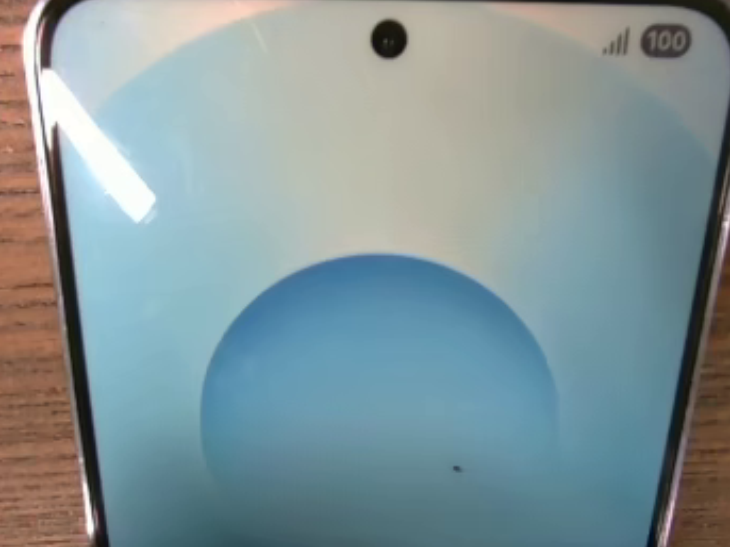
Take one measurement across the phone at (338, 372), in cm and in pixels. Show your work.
Actual span ≈ 6.7 cm
Edges: (71, 372), (694, 372)
Span in pixels = 694 - 71 = 623 px
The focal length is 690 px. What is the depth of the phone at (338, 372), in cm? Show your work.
Distance = focal length · actual span / span in pixels = 690 · 6.7 / 623 = 7.4 cm
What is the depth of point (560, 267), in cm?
7.0
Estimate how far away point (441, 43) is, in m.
0.064
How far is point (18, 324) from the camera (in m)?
0.096
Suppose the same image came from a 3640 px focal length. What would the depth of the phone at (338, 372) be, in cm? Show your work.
Distance = focal length · actual span / span in pixels = 3640 · 6.7 / 623 = 39.1 cm
